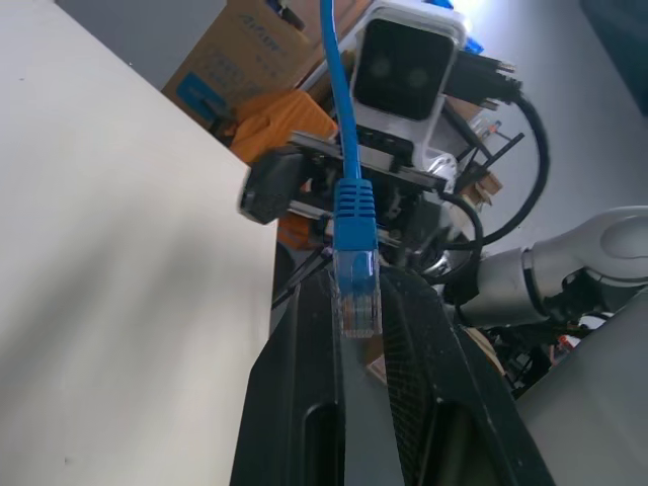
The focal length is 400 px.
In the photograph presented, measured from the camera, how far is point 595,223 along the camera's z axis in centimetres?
28.7

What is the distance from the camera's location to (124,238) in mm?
311

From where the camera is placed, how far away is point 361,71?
183 millimetres

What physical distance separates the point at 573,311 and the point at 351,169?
10.62 inches

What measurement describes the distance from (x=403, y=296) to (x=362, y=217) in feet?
0.094

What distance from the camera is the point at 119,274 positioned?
0.282m

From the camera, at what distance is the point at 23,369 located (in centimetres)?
19.6

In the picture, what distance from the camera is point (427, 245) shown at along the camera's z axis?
0.180m

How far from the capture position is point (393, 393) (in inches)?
2.95

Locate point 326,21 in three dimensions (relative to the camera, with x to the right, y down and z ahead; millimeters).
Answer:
(1, -75, 134)

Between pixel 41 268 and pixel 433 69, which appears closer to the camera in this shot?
pixel 433 69

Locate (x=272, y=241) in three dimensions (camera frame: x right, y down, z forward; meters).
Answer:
(-0.063, -0.004, 0.504)

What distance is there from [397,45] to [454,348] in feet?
0.481

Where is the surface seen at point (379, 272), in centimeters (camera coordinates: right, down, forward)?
(1.4, 0.7, 9.8)

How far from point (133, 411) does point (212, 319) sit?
0.109 metres

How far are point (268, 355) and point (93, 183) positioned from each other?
1.057ft

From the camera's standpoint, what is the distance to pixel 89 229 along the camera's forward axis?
0.953 feet

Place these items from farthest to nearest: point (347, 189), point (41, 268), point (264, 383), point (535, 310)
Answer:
point (535, 310) > point (41, 268) > point (347, 189) > point (264, 383)

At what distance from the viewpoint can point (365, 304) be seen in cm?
9.4

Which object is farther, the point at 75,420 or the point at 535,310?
the point at 535,310

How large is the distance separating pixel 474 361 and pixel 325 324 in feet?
0.086

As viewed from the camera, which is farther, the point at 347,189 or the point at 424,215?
the point at 424,215

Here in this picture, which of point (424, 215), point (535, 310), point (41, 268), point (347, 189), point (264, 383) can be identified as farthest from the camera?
point (535, 310)
